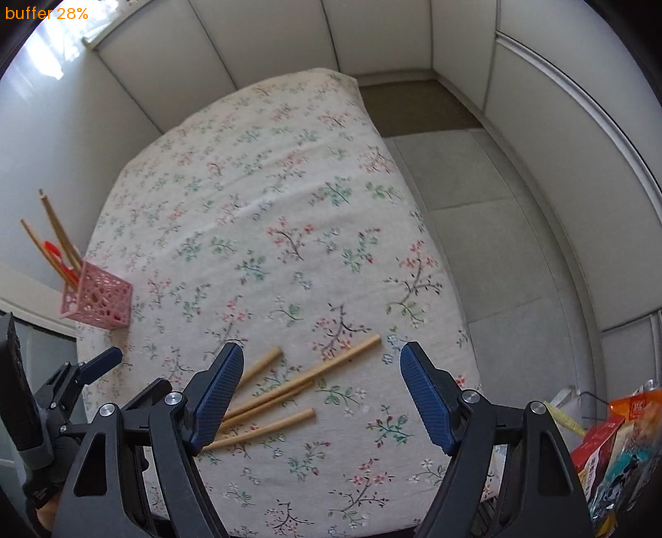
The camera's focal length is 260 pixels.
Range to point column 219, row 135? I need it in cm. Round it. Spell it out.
Thirty-nine centimetres.

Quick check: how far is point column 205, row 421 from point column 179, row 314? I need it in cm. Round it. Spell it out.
Twenty-five centimetres.

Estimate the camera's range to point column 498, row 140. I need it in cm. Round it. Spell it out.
Sixty-one centimetres.

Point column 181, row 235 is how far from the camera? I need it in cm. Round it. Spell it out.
Thirty-three centimetres.

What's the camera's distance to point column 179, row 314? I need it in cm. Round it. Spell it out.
Twenty-eight centimetres.

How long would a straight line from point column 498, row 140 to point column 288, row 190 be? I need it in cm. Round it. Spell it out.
Seventy-nine centimetres.

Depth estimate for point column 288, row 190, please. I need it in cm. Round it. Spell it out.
Thirty centimetres.

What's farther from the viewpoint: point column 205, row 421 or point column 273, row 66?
Point column 273, row 66.

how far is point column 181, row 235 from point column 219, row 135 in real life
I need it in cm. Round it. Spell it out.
Twenty-two centimetres.

